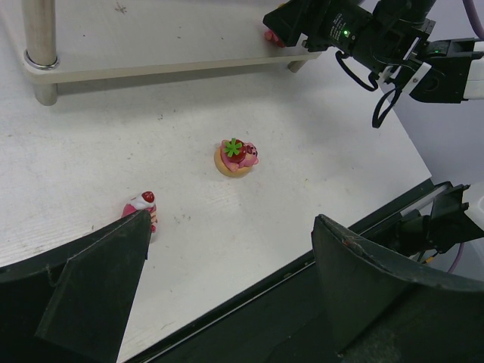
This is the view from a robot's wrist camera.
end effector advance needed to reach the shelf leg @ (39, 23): 18.9 cm
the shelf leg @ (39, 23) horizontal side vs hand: left
